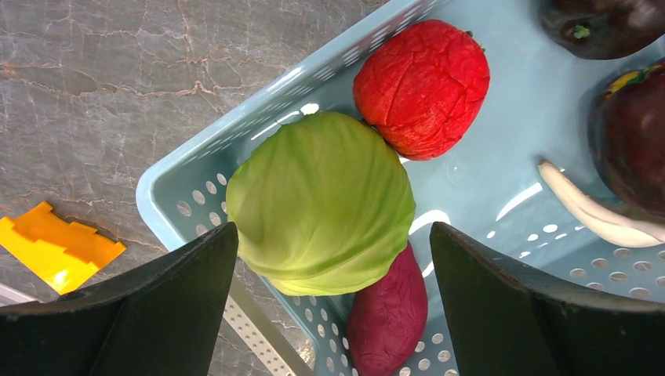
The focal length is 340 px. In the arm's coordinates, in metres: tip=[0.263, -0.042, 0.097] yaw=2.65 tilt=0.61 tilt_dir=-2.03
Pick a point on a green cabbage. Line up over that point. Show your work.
Green cabbage: at (321, 204)
Where the gripper would land: (333, 231)
Error right in the picture ≈ -0.005 m
Error up in the picture ≈ 0.013 m
Picture right, in the arm's axes = (cos(yaw), sin(yaw)) = (cos(2.65), sin(2.65)) = (-0.882, 0.472)
Picture up, in the arm's axes = (-sin(yaw), cos(yaw)) = (-0.472, -0.882)
Move = error right × picture right + error up × picture up = -0.005 × (-0.882, 0.472) + 0.013 × (-0.472, -0.882) = (-0.002, -0.014) m
Goal = tip + move = (0.263, -0.042) + (-0.002, -0.014) = (0.261, -0.056) m
Length of the move = √((-0.002)² + (-0.014)²) = 0.014 m
Lined up already (within 0.02 m)? 0.014 < 0.02, so yes
